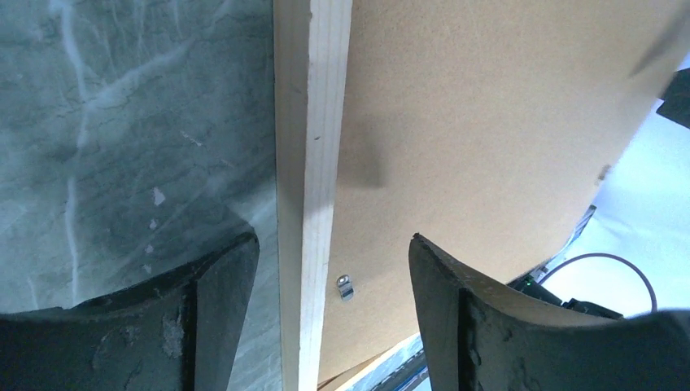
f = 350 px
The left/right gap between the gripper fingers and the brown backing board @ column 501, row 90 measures 0.089 m to the right.
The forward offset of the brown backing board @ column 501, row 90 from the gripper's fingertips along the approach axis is 0.081 m.
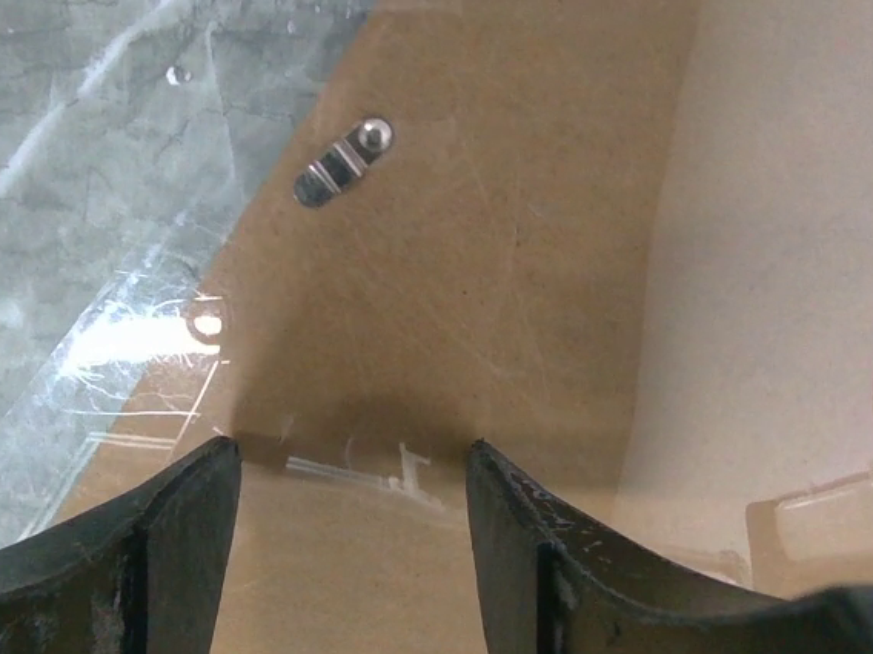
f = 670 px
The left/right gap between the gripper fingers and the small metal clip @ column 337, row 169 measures 0.002 m to the left.
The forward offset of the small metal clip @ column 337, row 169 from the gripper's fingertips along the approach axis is 0.033 m.
